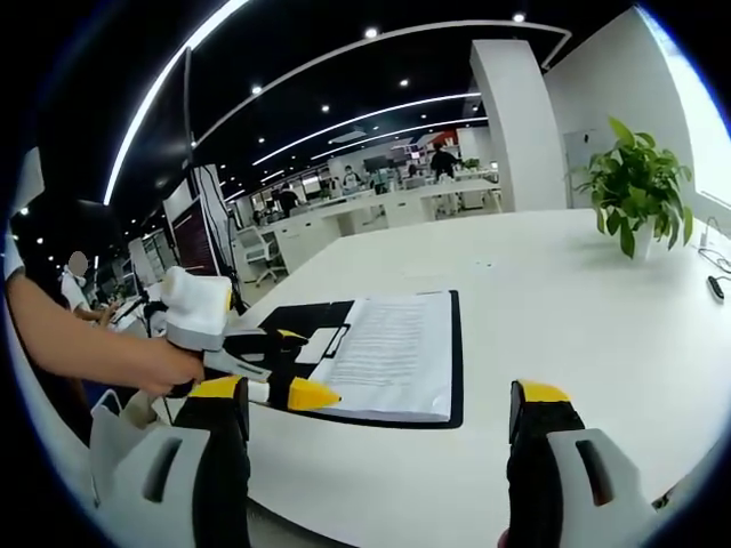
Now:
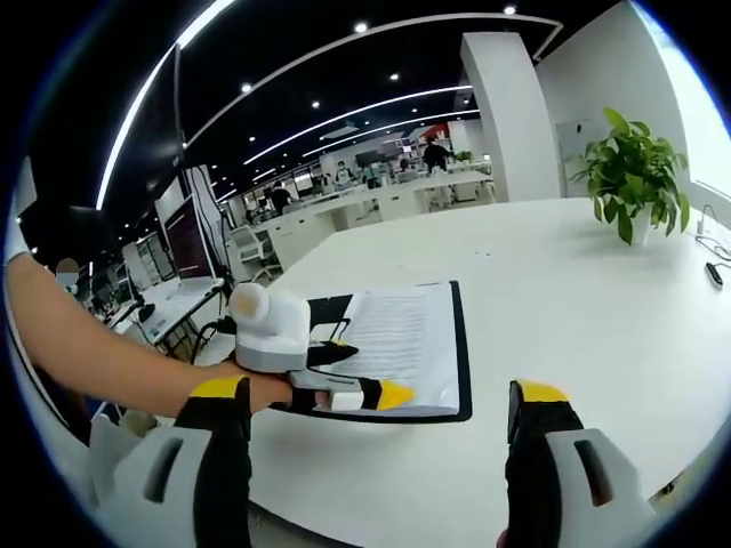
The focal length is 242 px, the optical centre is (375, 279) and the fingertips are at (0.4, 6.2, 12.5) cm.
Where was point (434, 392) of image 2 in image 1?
[427, 399]
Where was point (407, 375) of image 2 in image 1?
[401, 381]
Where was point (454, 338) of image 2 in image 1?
[450, 347]
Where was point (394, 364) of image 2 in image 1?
[389, 370]
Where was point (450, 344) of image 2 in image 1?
[446, 352]
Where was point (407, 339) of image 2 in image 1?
[403, 347]
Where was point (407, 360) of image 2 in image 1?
[402, 367]
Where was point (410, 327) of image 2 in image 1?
[408, 334]
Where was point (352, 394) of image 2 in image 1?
[348, 398]
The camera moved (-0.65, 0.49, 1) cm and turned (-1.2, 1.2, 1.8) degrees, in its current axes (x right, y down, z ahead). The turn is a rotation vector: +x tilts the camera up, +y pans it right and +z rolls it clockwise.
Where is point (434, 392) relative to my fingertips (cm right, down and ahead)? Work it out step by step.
Match in image 1: (427, 399)
Lens distortion: small
Without the rotation = (427, 399) rotated by (1.2, -1.2, -1.8) degrees = (425, 391)
Disparity in x = 425 − 434 = -9 px, too small to triangulate
Depth ≈ 25.5 cm
Right of the camera ≈ 7.0 cm
Down from the camera ≈ 13.3 cm
Offset = (right, down, depth) − fingertips = (7.0, 13.3, 25.5) − (0.4, 6.2, 12.5) = (6.6, 7.1, 13.0) cm
Is that point where the fingertips would close? no
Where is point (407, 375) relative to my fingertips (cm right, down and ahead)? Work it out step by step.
Match in image 1: (401, 381)
Lens distortion: small
Without the rotation = (401, 381) rotated by (1.2, -1.2, -1.8) degrees = (399, 374)
Disparity in x = 399 − 407 = -8 px, too small to triangulate
Depth ≈ 29.3 cm
Right of the camera ≈ 4.1 cm
Down from the camera ≈ 12.4 cm
Offset = (right, down, depth) − fingertips = (4.1, 12.4, 29.3) − (0.4, 6.2, 12.5) = (3.7, 6.2, 16.8) cm
Is that point where the fingertips would close? no
